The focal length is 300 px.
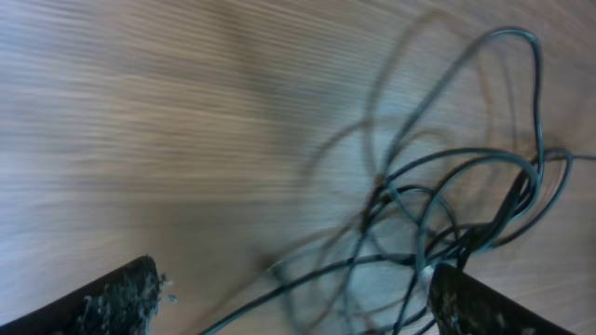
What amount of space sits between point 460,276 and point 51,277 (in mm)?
153

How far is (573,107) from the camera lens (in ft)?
0.82

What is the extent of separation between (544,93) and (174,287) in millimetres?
283

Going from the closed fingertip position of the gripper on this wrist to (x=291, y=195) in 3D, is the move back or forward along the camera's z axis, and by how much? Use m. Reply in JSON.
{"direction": "forward", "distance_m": 0.065}

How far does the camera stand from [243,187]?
0.15 m

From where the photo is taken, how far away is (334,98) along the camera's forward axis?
0.15 metres

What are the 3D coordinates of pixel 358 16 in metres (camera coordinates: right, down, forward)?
(0.028, -0.071, 0.140)

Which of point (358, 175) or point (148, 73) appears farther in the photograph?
point (358, 175)

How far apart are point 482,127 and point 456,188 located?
0.05 metres

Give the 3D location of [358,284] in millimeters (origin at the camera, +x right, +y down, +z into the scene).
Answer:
(42, 81, 211)

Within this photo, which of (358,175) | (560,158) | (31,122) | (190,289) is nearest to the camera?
(31,122)

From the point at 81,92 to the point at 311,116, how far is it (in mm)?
93

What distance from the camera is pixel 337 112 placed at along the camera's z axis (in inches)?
6.04

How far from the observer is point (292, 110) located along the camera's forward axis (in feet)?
0.47

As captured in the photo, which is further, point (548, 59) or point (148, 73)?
point (548, 59)

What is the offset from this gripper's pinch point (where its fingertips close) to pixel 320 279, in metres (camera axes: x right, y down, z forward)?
(0.015, 0.037, 0.098)

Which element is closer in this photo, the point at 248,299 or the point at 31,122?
the point at 31,122

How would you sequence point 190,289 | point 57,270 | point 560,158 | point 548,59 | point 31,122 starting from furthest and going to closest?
point 560,158 > point 548,59 > point 190,289 > point 57,270 > point 31,122

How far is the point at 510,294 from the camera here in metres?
0.33

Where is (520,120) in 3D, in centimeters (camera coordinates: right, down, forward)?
(16.6, -3.6, 22.4)

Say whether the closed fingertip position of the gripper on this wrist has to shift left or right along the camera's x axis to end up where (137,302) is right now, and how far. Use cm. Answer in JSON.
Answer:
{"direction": "left", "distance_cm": 4.4}

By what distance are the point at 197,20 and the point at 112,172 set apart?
68 millimetres

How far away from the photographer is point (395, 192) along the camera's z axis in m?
0.19

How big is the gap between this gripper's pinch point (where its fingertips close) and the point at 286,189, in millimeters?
66

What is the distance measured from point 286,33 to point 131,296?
0.365 feet

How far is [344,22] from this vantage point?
138mm

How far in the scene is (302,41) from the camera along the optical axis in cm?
13.3
